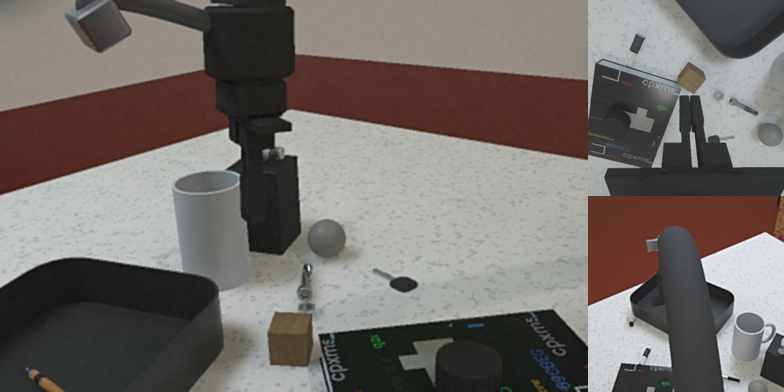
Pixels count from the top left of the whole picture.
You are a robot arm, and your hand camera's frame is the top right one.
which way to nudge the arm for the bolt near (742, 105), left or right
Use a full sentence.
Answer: Relative to the gripper, the bolt near (742, 105) is on the right.
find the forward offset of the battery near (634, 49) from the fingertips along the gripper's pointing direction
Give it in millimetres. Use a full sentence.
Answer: Depth-wise, along the approach, the battery near (634, 49) lies in front of the fingers by 122mm.
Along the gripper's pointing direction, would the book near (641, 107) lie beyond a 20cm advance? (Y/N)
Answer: N
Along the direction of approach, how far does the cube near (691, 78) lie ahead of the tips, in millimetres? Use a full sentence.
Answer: The forward distance from the fingertips along the tool axis to the cube near (691, 78) is 100mm.
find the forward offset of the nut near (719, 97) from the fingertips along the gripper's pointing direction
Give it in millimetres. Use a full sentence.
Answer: The forward offset of the nut near (719, 97) from the gripper's fingertips along the gripper's pointing direction is 123mm.
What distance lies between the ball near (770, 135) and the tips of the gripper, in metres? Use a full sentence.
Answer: From the fingertips, the distance to the ball near (770, 135) comes to 0.218m.
